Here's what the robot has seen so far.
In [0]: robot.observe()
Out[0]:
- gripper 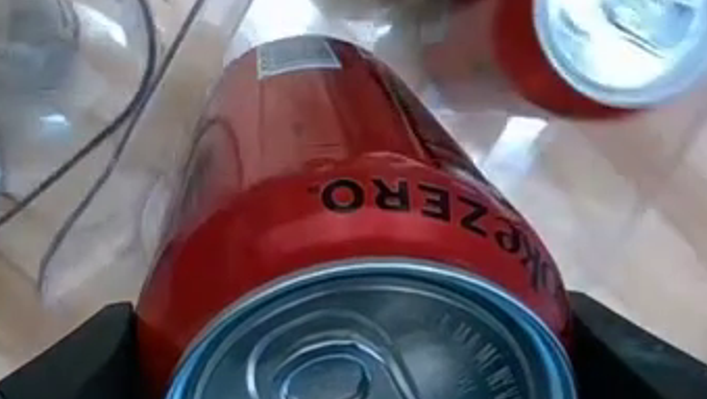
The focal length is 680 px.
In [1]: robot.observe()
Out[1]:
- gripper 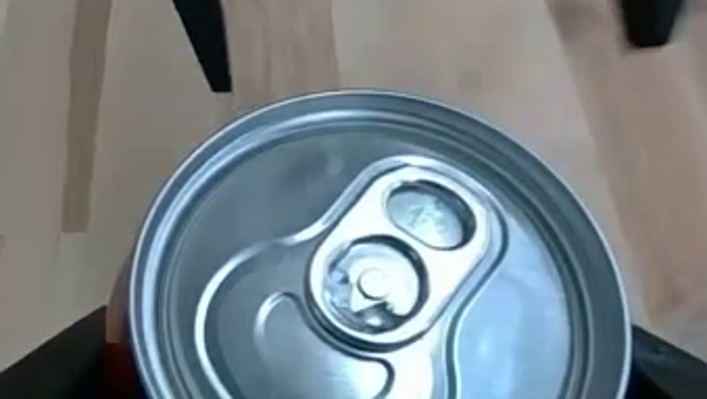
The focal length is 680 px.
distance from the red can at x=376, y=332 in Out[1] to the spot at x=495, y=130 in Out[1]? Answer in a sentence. The distance from the red can at x=376, y=332 in Out[1] to the spot at x=495, y=130 in Out[1] is 33 millimetres.
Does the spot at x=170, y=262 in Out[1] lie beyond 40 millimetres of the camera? yes
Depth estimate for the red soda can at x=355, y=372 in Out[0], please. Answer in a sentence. The estimated depth of the red soda can at x=355, y=372 in Out[0] from the camera is 84 millimetres.
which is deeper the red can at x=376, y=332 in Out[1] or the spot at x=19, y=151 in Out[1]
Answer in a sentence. From the camera's viewpoint, the farther of the red can at x=376, y=332 in Out[1] and the spot at x=19, y=151 in Out[1] is the spot at x=19, y=151 in Out[1].
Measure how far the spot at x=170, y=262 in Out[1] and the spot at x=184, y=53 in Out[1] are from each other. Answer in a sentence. The distance of the spot at x=170, y=262 in Out[1] from the spot at x=184, y=53 in Out[1] is about 200 millimetres.
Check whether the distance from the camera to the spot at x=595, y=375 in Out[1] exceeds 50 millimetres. yes
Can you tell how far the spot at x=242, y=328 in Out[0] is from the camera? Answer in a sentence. Along the camera's viewing axis, the spot at x=242, y=328 in Out[0] is 78 millimetres out.
